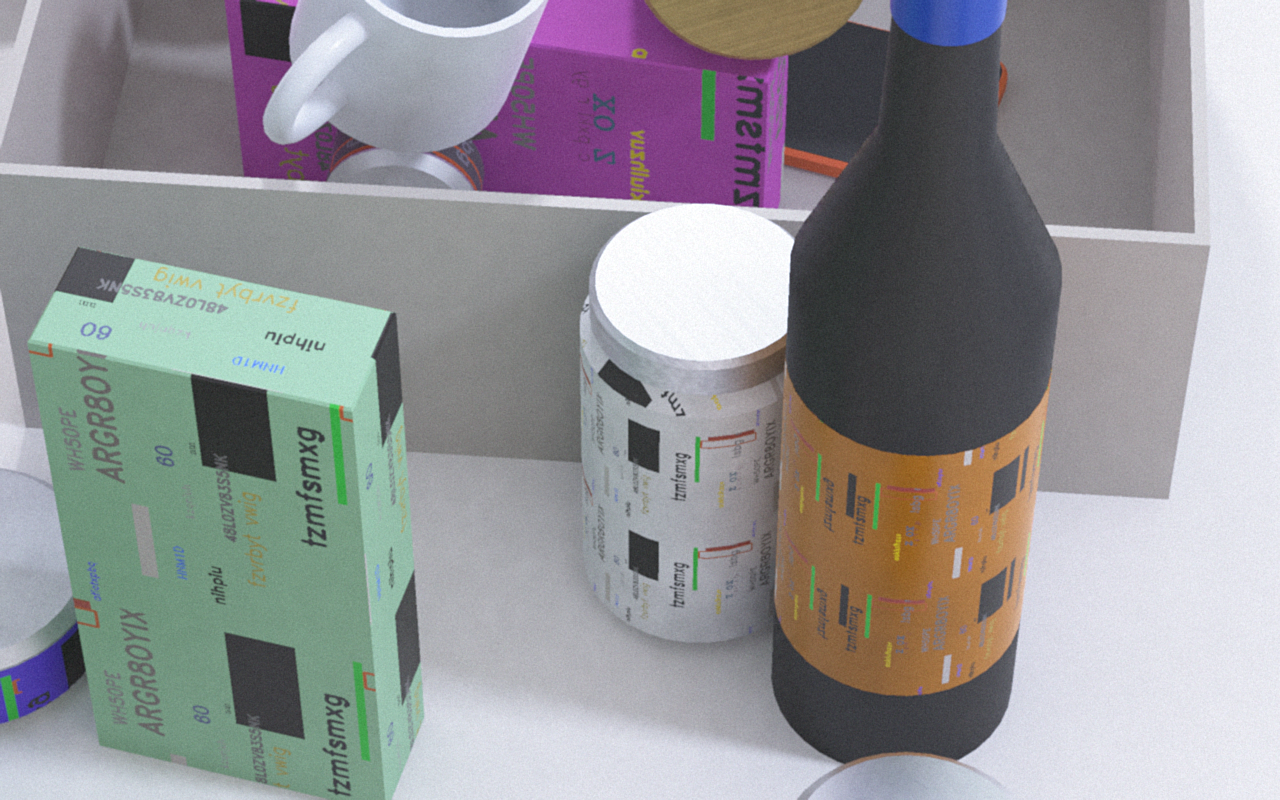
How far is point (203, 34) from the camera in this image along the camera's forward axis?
1.372 metres

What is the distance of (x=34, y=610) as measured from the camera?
3.779 feet

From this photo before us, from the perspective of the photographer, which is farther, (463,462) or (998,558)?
(463,462)

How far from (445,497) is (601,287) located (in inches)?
5.76

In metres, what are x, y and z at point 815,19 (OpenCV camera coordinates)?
(0.057, -0.123, 1.204)

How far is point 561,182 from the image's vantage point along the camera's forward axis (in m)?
1.283

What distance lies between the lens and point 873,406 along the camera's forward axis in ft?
3.384

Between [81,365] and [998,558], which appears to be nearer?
[81,365]

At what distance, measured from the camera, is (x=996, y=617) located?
111.4 cm

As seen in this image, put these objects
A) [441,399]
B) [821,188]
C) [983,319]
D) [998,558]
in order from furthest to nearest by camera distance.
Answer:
[821,188] > [441,399] > [998,558] > [983,319]

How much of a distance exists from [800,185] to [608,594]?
20.5 cm

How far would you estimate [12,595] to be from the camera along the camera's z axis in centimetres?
115.6

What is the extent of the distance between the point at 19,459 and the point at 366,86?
0.178 meters

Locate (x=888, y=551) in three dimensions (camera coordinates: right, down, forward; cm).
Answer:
(7.1, 4.4, 107.5)

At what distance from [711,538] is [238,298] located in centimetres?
18.6

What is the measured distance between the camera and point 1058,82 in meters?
1.356

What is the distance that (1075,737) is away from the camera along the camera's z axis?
1.164 meters

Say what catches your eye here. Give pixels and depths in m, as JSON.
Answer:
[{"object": "jar", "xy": [685, 420], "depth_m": 1.102}, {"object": "box", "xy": [235, 522], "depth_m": 1.056}]
